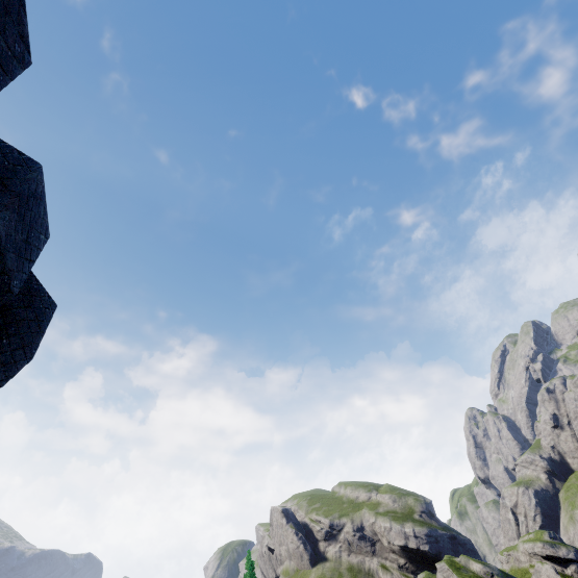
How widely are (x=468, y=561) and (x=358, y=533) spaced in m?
29.1

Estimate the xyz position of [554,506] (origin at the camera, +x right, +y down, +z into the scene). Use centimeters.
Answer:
(5791, 4786, 7531)

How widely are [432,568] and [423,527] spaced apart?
6.29m

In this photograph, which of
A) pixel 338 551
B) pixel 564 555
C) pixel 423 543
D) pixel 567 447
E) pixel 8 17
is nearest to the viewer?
pixel 8 17

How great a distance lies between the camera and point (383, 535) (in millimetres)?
65229

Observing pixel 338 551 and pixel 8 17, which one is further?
pixel 338 551

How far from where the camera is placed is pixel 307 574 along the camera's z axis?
6529cm

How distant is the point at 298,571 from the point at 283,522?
29.1ft

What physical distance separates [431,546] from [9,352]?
7739 cm

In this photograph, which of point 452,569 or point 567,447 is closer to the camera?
point 452,569

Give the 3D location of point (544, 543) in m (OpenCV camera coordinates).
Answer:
(36.08, 36.23, 48.70)

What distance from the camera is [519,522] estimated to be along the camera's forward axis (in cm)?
7591

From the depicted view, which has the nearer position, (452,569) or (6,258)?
(6,258)

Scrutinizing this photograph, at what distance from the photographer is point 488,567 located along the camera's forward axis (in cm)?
4313

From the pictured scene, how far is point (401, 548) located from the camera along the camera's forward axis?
62434 mm

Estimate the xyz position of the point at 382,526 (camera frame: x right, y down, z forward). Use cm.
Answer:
(1816, 4689, 6600)

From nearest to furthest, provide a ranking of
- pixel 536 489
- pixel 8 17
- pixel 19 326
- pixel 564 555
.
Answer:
pixel 8 17
pixel 19 326
pixel 564 555
pixel 536 489

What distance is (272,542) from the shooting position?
251ft

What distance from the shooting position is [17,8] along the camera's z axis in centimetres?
283

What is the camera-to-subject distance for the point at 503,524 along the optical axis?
78.4 meters

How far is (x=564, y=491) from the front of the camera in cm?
7605

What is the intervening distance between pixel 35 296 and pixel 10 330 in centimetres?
80

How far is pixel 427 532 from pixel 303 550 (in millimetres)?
24905
